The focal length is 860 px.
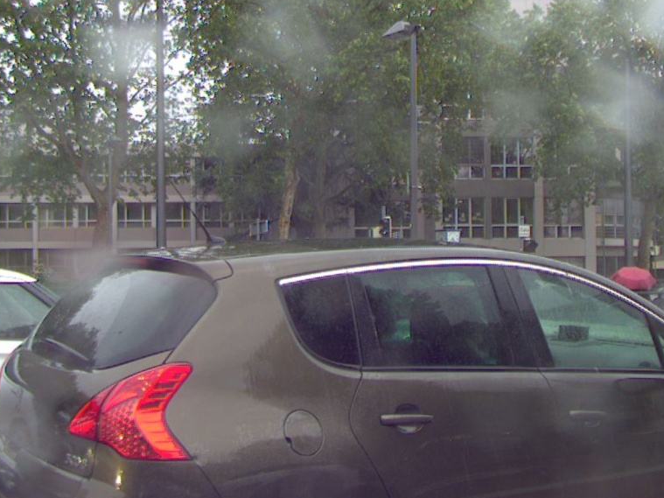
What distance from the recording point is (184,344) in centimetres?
274

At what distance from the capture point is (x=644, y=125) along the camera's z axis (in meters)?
51.0

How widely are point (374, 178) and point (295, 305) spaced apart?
4544 centimetres

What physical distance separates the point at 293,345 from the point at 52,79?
115ft

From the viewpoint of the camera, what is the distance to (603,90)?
45.8m

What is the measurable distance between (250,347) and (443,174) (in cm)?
4909

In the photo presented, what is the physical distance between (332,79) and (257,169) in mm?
14956

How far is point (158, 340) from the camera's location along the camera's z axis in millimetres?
2662

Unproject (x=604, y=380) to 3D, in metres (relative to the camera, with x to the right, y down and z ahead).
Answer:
(1.09, 0.51, 3.59)

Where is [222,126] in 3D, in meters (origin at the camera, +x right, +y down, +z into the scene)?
(-5.58, -5.92, 43.26)

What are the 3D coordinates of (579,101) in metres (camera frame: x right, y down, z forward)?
(12.75, -7.40, 46.18)

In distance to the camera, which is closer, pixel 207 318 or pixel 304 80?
pixel 207 318

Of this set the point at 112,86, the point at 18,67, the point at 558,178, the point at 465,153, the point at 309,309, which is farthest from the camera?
the point at 465,153

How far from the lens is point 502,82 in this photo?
53.1 metres

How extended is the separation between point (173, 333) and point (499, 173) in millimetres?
60110

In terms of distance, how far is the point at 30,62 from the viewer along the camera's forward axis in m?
31.5

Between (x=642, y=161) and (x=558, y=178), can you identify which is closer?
(x=558, y=178)

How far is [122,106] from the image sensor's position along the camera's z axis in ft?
122

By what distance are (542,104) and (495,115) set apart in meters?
5.07

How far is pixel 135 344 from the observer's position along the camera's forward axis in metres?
2.70

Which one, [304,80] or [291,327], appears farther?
[304,80]

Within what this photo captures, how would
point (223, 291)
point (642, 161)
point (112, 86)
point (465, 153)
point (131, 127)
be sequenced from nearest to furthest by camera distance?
point (223, 291)
point (112, 86)
point (131, 127)
point (642, 161)
point (465, 153)

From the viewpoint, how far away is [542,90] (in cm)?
5296
